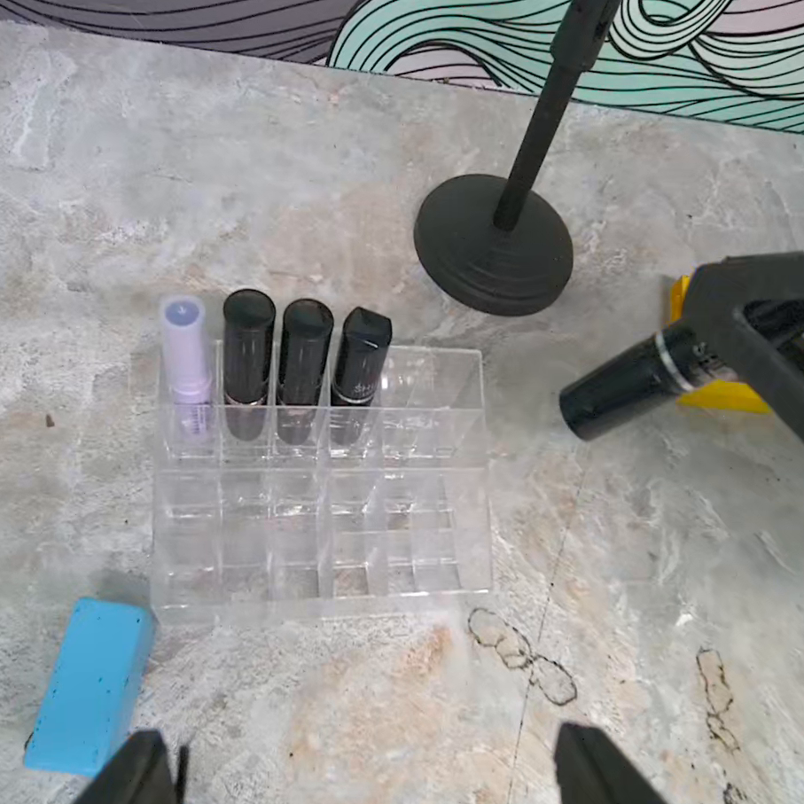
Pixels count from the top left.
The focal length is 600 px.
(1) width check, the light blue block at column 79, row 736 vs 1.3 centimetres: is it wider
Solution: Yes
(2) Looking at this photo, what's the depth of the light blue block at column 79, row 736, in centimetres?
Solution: 21.8 centimetres
